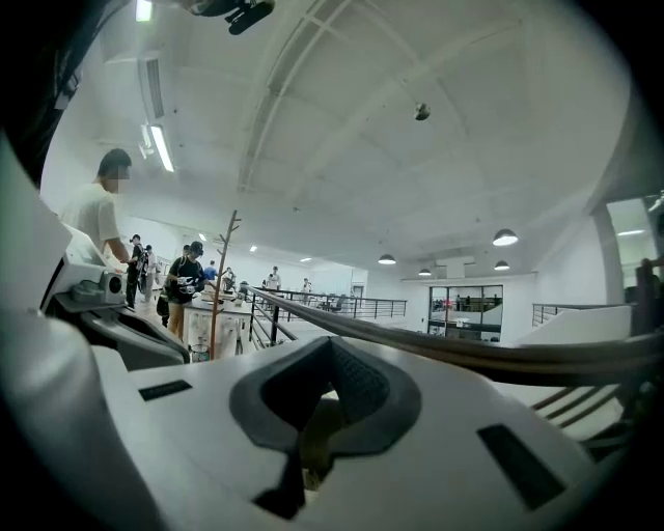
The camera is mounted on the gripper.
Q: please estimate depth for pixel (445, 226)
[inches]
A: 169.6 in
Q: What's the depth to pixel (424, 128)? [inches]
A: 71.9 in
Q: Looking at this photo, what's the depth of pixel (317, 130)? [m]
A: 2.144 m
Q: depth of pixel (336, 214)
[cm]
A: 480.3 cm
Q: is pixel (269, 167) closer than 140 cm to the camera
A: nope
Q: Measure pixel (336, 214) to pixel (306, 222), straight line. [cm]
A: 98.0 cm
